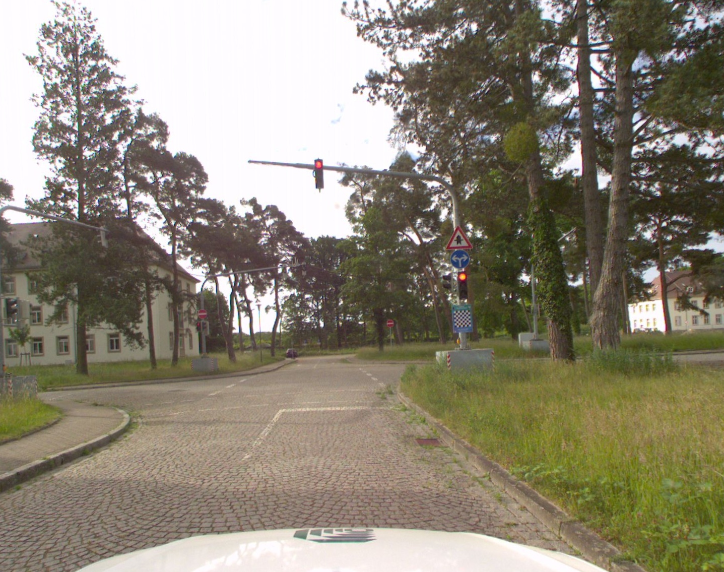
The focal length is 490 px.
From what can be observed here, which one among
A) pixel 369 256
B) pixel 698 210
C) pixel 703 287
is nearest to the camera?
pixel 698 210

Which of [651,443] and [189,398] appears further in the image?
[189,398]

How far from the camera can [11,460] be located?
21.6 feet

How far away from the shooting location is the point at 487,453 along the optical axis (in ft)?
20.3

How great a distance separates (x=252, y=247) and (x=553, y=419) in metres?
31.7

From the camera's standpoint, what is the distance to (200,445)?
293 inches

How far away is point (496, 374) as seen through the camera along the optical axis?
12.9 metres

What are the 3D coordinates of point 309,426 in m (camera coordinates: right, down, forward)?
(-1.01, 2.62, 8.95)

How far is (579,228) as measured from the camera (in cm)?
2185

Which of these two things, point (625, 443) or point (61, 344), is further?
point (61, 344)

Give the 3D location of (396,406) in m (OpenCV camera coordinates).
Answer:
(0.80, 2.93, 11.78)

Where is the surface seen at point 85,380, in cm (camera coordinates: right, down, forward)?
(-1628, 544, 2708)

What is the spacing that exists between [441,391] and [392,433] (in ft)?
9.62

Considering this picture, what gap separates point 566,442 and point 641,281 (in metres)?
81.3

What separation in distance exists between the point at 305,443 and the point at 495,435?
282cm

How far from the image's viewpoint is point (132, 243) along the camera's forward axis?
99.9 ft

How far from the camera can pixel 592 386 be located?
33.8 feet

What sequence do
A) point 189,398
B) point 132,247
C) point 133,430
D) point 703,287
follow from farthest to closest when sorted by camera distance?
point 703,287
point 132,247
point 189,398
point 133,430

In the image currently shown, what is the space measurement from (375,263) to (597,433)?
3926 cm

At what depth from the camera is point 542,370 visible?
1404 centimetres

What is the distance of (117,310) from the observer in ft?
86.7

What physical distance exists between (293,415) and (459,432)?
4.18m

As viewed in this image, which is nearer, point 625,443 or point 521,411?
point 625,443
